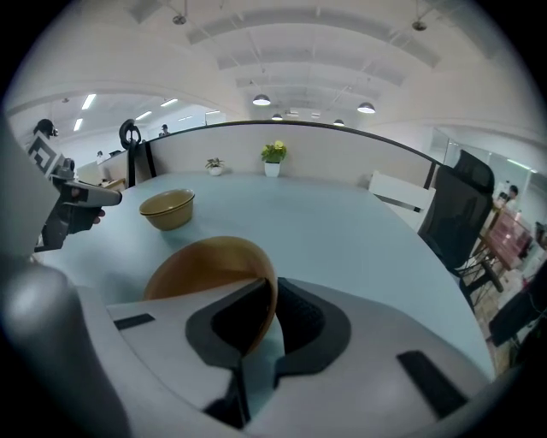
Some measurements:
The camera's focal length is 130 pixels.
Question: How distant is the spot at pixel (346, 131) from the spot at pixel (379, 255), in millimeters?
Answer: 546 millimeters

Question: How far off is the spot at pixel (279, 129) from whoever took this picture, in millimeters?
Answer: 517 millimeters

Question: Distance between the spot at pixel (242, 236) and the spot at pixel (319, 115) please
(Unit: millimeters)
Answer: 6330 millimeters

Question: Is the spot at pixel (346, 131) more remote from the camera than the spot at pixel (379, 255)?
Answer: yes

